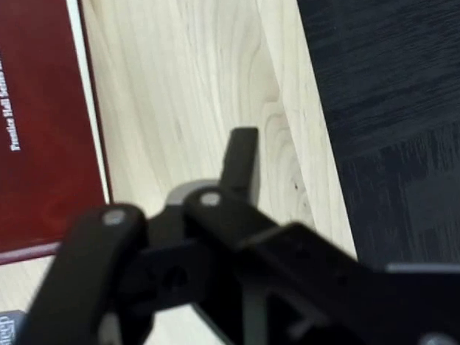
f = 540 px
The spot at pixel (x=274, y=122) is 0.0 inches above the table.
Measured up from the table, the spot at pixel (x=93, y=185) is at 1.5 inches.
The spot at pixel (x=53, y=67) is 1.4 inches above the table.
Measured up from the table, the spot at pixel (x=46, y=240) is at 1.5 inches.
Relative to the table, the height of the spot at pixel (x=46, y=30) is 1.4 inches.
